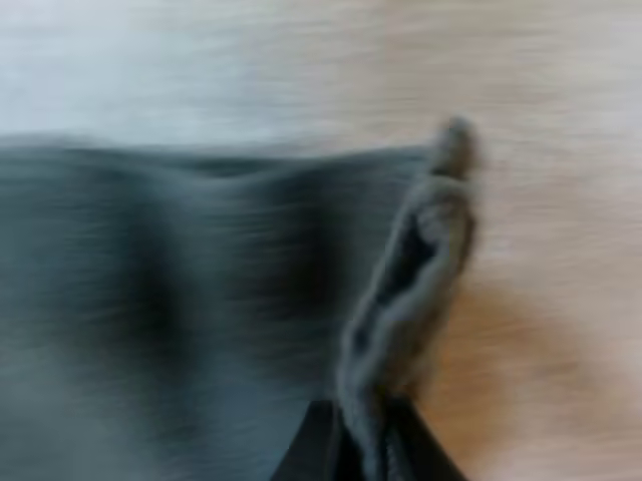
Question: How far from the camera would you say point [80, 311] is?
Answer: About 14.4 cm

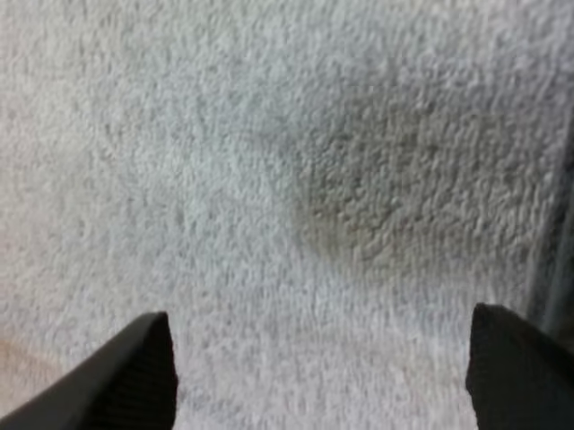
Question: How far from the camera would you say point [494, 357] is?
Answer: About 9.9 cm

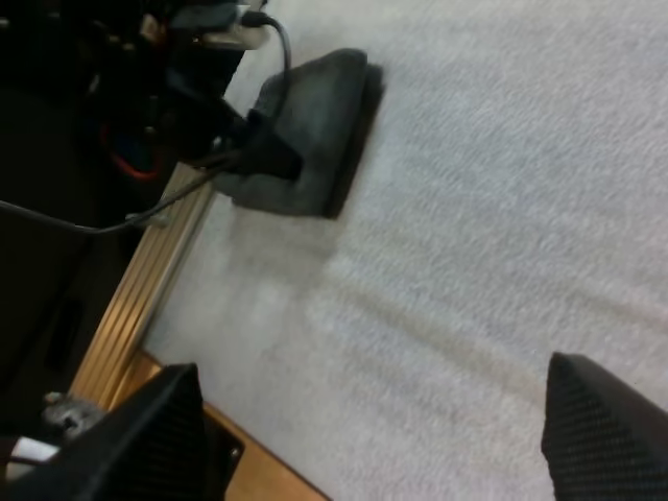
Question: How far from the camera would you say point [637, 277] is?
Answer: About 36.9 cm

